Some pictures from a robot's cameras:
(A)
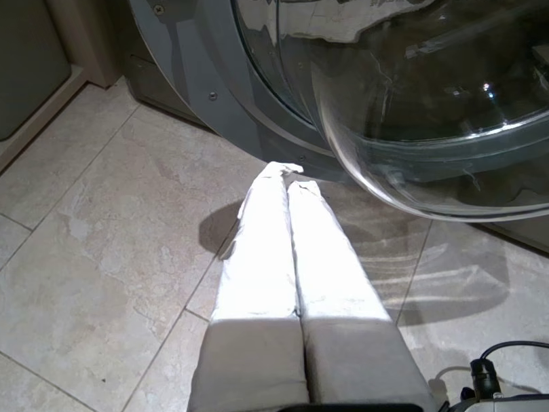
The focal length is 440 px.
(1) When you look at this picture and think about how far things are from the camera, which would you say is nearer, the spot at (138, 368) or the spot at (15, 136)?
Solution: The spot at (138, 368) is nearer the lens.
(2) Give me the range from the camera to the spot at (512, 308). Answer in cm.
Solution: It's about 81.6 cm away.
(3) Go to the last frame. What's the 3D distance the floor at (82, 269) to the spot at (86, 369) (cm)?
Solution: approx 18.7 cm
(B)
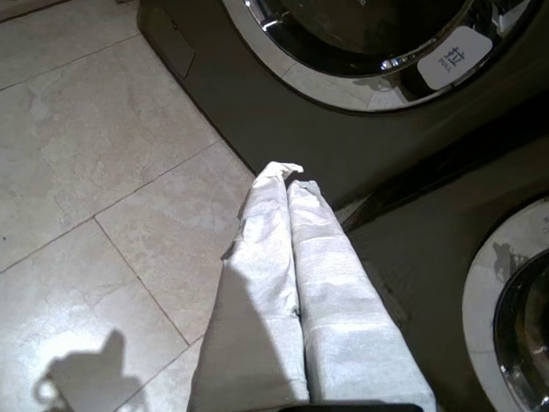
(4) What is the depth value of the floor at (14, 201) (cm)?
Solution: The depth is 87.9 cm.
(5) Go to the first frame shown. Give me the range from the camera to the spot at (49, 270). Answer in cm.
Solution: That's 81.5 cm.
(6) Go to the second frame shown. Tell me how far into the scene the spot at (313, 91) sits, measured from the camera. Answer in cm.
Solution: Close to 81.8 cm.
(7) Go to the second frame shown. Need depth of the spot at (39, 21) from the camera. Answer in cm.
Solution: It's roughly 103.5 cm from the lens.
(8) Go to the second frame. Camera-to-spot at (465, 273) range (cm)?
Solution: I'd say 82.9 cm.
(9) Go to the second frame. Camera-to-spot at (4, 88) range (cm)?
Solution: I'd say 94.5 cm.
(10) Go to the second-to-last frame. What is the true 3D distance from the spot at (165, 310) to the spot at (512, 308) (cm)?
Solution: That's roughly 62.4 cm.
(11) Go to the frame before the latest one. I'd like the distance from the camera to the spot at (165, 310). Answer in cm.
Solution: It's roughly 78.7 cm from the lens.
